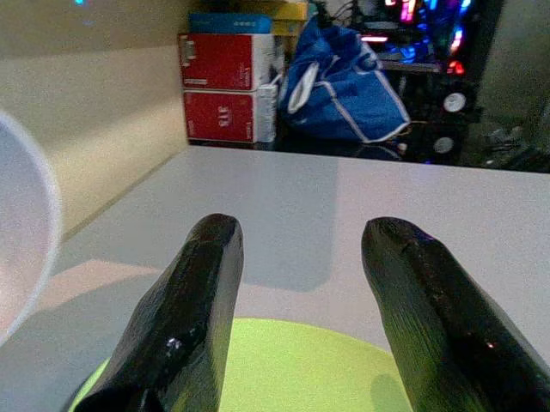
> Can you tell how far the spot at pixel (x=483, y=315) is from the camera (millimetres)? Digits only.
61
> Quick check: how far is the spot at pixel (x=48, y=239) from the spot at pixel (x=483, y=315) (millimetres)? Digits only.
193
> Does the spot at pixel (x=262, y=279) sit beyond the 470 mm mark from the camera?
no
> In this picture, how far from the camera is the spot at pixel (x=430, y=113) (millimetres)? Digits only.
905
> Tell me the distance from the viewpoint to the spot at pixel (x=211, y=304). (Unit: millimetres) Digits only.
64
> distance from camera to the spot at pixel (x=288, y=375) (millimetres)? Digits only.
223
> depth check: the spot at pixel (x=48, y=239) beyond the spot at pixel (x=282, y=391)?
no
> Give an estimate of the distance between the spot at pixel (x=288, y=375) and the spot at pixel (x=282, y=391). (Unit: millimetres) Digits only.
12
